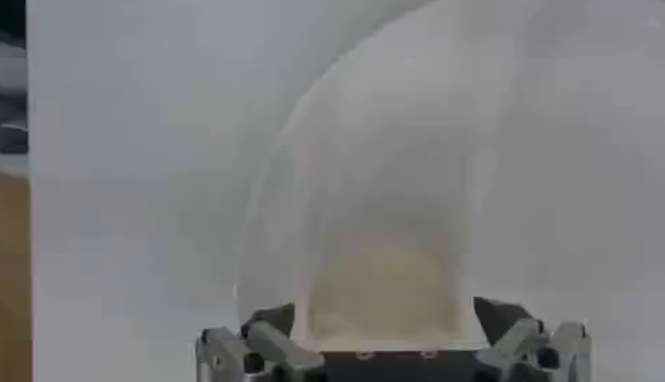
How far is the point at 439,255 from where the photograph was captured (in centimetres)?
23.5

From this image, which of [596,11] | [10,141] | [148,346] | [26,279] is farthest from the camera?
[26,279]

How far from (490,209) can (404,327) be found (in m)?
0.079

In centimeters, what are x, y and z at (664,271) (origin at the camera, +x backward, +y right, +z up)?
(-22.3, 18.0, -4.3)

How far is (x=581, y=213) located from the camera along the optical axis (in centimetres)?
22.7

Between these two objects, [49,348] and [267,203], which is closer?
[267,203]

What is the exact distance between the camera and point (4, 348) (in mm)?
1042

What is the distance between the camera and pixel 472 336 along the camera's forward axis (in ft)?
0.765

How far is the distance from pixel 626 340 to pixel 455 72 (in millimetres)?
172

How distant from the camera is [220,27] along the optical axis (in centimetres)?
25.2

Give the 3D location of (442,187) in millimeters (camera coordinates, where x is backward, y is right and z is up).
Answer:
(-234, 59, 2)

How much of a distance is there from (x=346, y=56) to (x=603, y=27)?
130 millimetres

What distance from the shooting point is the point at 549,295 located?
230 millimetres

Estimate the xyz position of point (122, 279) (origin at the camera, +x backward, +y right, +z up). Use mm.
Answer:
(-255, -118, -50)

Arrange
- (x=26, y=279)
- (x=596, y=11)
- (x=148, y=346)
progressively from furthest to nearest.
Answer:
(x=26, y=279)
(x=148, y=346)
(x=596, y=11)

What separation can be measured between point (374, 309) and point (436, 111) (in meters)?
0.111

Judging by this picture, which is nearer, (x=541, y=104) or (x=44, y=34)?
(x=541, y=104)

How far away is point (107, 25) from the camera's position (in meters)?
0.258

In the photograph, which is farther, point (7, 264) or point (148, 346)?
point (7, 264)

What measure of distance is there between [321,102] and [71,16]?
0.156 meters

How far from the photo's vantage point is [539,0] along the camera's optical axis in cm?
21.2

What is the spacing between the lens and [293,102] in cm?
24.7

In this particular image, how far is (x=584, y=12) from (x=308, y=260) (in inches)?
7.43
